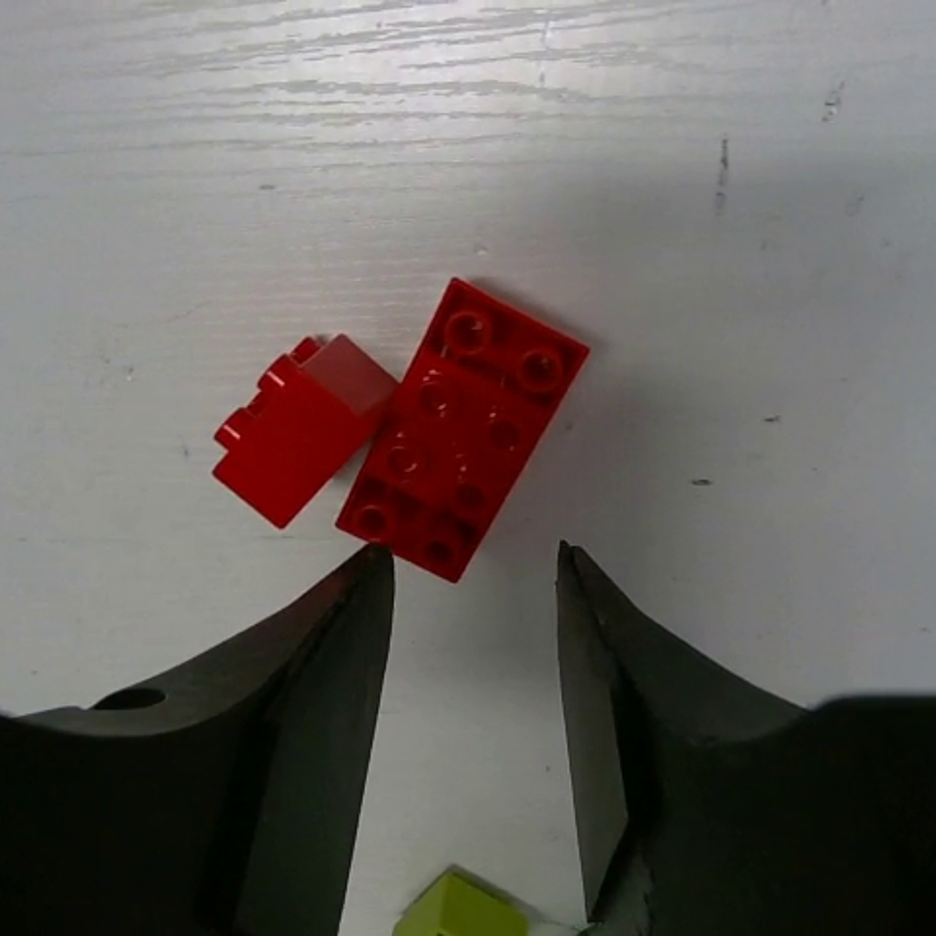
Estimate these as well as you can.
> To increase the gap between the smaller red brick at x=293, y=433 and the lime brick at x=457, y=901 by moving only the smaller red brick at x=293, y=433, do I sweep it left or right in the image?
left
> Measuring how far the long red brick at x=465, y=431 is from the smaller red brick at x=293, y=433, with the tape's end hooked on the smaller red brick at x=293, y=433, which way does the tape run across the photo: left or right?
right
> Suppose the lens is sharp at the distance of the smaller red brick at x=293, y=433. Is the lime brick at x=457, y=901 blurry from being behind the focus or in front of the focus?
behind the focus
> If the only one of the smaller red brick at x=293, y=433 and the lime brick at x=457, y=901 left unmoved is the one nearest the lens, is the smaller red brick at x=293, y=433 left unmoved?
yes
